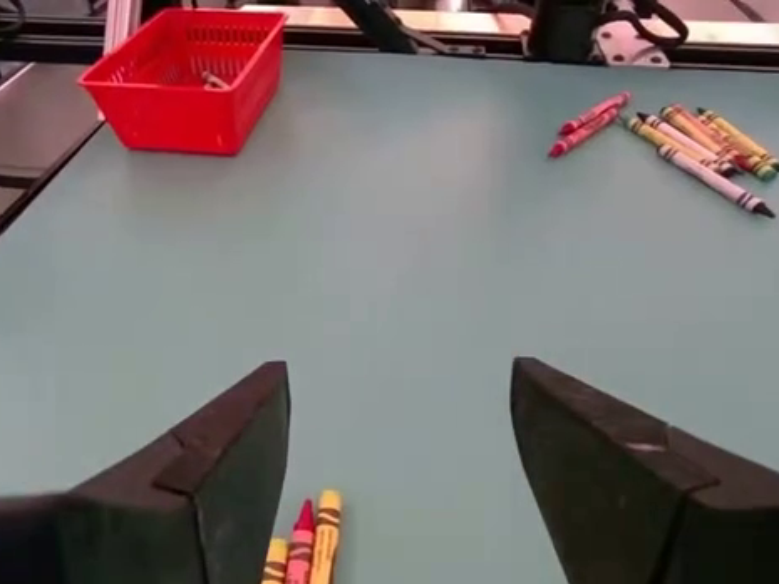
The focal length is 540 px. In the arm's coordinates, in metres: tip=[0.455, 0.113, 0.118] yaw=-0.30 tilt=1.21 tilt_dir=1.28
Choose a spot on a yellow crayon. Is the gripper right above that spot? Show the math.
Yellow crayon: pixel (329, 507)
Going straight down, the gripper lands: below the picture
Gap right in the picture ≈ -0.021 m
Gap up in the picture ≈ 0.030 m
Picture right, in the arm's axes = (cos(yaw), sin(yaw)) = (cos(-0.30), sin(-0.30)) = (0.955, -0.296)
Picture up, in the arm's axes = (-sin(yaw), cos(yaw)) = (0.296, 0.955)
Move = gap right × picture right + gap up × picture up = -0.021 × (0.955, -0.296) + 0.030 × (0.296, 0.955) = (-0.011, 0.035) m
Target = tip + move = (0.455, 0.113) + (-0.011, 0.035) = (0.444, 0.148) m
Distance to move = √((-0.011)² + 0.035²) = 0.037 m
Lined up (within 0.02 m)? 0.037 ≥ 0.02, so no
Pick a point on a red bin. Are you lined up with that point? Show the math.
Red bin: pixel (170, 114)
Going straight down, the gripper lands: below the picture
Gap right in the picture ≈ -0.134 m
Gap up in the picture ≈ 0.288 m
Picture right, in the arm's axes = (cos(yaw), sin(yaw)) = (cos(-0.30), sin(-0.30)) = (0.955, -0.296)
Picture up, in the arm's axes = (-sin(yaw), cos(yaw)) = (0.296, 0.955)
Move = gap right × picture right + gap up × picture up = -0.134 × (0.955, -0.296) + 0.288 × (0.296, 0.955) = (-0.043, 0.315) m
Target = tip + move = (0.455, 0.113) + (-0.043, 0.315) = (0.412, 0.428) m
Distance to move = √((-0.043)² + 0.315²) = 0.318 m
Lined up (within 0.02 m)? 0.318 ≥ 0.02, so no
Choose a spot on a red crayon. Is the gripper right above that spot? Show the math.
Red crayon: pixel (620, 99)
Going straight down, the gripper lands: below the picture
Gap right in the picture ≈ 0.205 m
Gap up in the picture ≈ 0.362 m
Picture right, in the arm's axes = (cos(yaw), sin(yaw)) = (cos(-0.30), sin(-0.30)) = (0.955, -0.296)
Picture up, in the arm's axes = (-sin(yaw), cos(yaw)) = (0.296, 0.955)
Move = gap right × picture right + gap up × picture up = 0.205 × (0.955, -0.296) + 0.362 × (0.296, 0.955) = (0.303, 0.285) m
Target = tip + move = (0.455, 0.113) + (0.303, 0.285) = (0.758, 0.398) m
Distance to move = √(0.303² + 0.285²) = 0.416 m
Lined up (within 0.02 m)? 0.416 ≥ 0.02, so no
